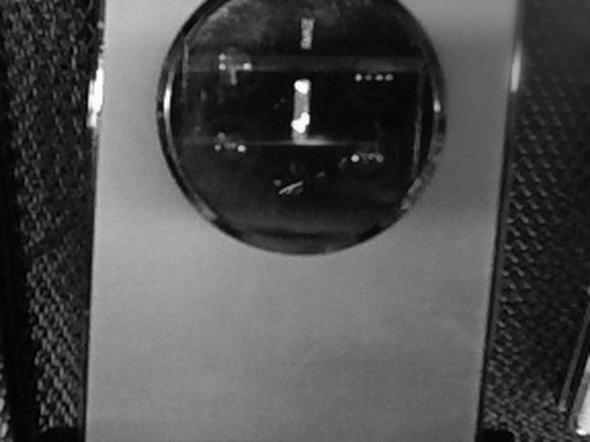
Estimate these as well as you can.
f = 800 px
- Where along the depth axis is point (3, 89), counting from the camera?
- The depth is 156 mm.
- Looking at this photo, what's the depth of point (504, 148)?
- Around 131 mm.
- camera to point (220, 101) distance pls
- Looks like 129 mm.
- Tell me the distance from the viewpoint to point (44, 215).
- Looks like 174 mm.
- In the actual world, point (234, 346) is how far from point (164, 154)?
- Just about 35 mm.
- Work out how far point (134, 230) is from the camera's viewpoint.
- About 136 mm from the camera.
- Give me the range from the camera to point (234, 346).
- Approximately 139 mm.
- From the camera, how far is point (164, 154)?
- Depth: 132 mm.
